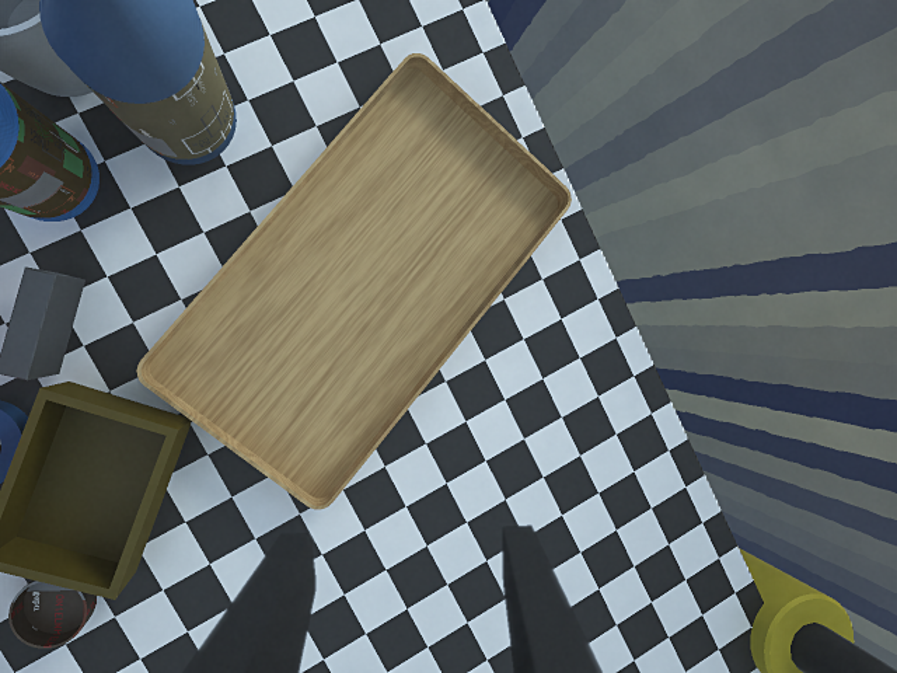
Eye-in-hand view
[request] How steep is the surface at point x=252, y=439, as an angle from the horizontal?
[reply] 1°.
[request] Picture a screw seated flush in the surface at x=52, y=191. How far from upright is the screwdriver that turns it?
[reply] 90°.
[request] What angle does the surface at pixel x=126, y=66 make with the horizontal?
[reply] 63°.
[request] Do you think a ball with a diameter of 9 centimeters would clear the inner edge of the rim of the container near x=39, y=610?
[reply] No.
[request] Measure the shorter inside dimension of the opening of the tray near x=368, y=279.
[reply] 16 centimeters.
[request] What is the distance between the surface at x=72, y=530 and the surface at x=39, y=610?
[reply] 6 centimeters.
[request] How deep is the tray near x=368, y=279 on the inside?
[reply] 2 centimeters.
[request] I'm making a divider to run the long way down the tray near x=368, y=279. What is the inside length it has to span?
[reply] 30 centimeters.
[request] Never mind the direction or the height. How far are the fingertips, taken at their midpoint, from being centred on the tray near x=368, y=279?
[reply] 9 centimeters.
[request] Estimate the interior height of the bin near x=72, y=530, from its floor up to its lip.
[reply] 4 centimeters.
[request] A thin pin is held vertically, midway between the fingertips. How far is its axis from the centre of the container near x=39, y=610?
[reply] 24 centimeters.
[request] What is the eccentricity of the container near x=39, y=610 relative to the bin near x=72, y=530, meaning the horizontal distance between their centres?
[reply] 9 centimeters.
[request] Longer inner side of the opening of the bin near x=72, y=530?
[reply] 10 centimeters.
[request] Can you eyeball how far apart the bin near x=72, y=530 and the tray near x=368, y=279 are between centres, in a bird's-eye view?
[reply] 23 centimeters.
